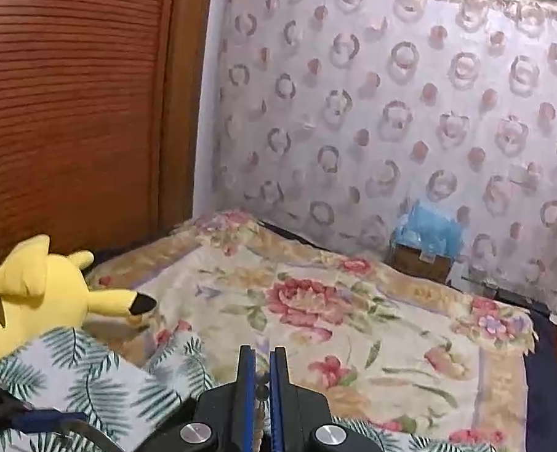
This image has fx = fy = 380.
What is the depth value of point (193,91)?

222.7 cm

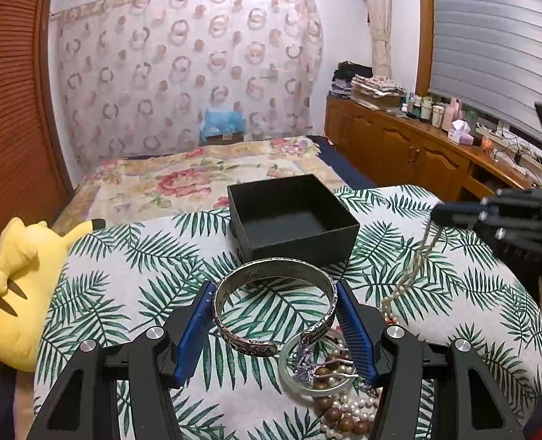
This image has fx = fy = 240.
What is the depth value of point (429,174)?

120.1 cm

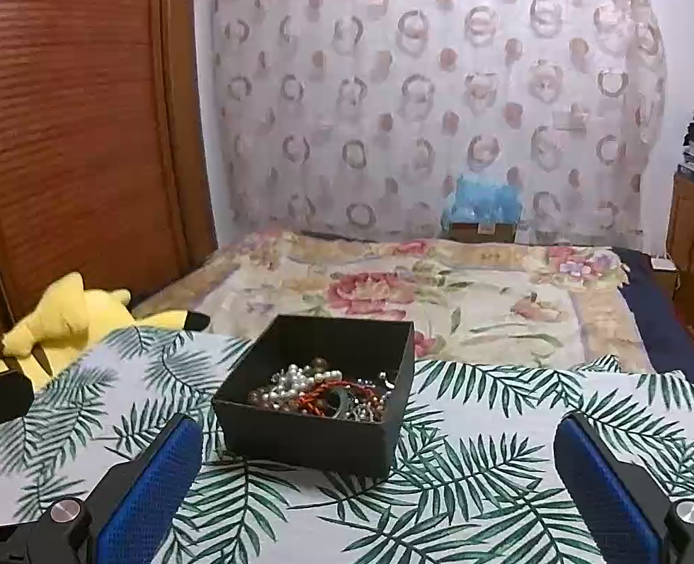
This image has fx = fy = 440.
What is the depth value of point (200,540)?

24.5 cm

